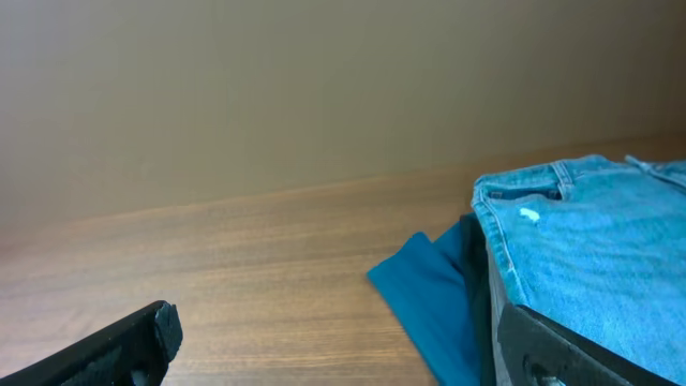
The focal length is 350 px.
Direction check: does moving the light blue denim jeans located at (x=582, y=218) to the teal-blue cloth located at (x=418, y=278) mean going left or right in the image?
left

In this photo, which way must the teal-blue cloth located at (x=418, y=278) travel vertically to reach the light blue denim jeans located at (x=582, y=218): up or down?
up

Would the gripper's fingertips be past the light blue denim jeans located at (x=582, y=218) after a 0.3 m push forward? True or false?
true

